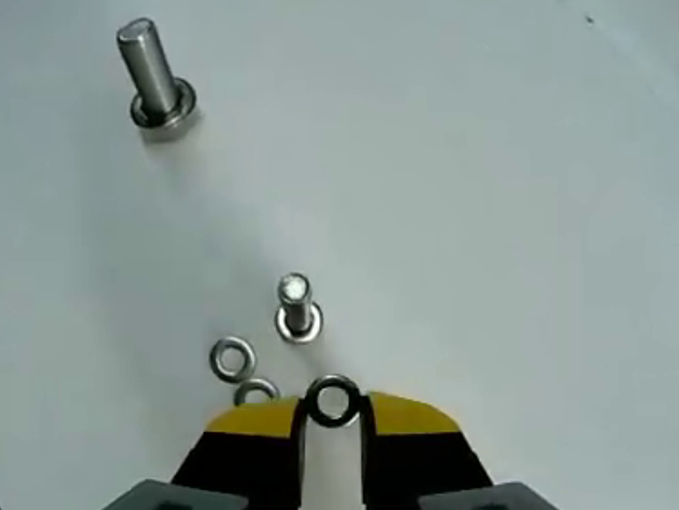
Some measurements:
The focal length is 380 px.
**Question:** Less than 20 in between the lens and point x=142, y=153?
A: No
B: Yes
**Answer:** B

**Question:** Looking from the camera, how much further away is point x=191, y=64 than the taller stud @ x=151, y=75?
A: 2.3 in
B: 1.3 in
C: 0.8 in
**Answer:** A

**Question:** Is the worktop @ x=472, y=120 less than 3.5 in from the camera?
A: Yes
B: No
**Answer:** B

**Question:** I'd like the distance from the camera to point x=578, y=156.
A: 8.2 in
B: 13.4 in
C: 5.0 in
D: 22.0 in
**Answer:** A

**Question:** How do point x=46, y=209 and the washer @ x=333, y=402 compare, which is closer to the camera?
A: the washer @ x=333, y=402
B: point x=46, y=209
**Answer:** A

**Question:** Is the camera more than 1.4 in away from point x=231, y=507?
A: Yes
B: No
**Answer:** A

**Question:** I want to know how far point x=115, y=204 is from the camera.
A: 11.4 in
B: 19.2 in
C: 6.7 in
D: 4.0 in
**Answer:** C

